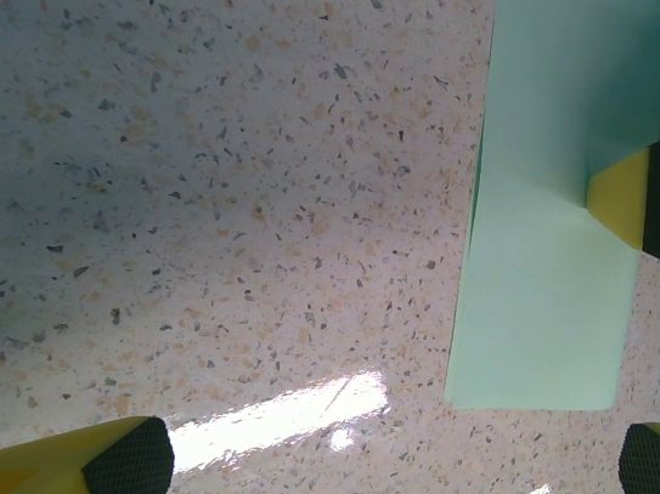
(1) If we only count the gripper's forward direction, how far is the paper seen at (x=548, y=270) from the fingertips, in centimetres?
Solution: The paper seen at (x=548, y=270): 13 centimetres.
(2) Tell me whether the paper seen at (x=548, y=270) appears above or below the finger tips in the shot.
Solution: The paper seen at (x=548, y=270) appears above the finger tips in the shot.
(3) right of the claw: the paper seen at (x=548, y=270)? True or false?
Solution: true
